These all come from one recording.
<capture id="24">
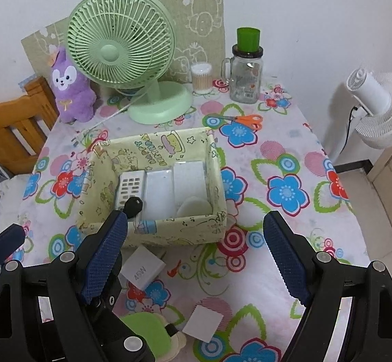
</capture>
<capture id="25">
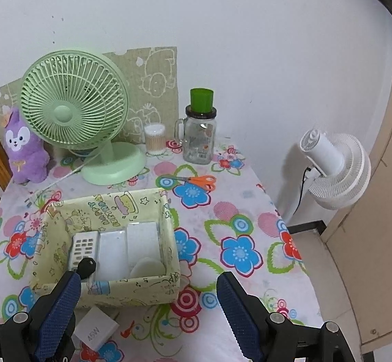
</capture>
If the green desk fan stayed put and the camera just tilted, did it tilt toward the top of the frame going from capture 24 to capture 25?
Yes.

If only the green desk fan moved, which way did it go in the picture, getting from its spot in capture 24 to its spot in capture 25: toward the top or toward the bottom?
Toward the bottom.

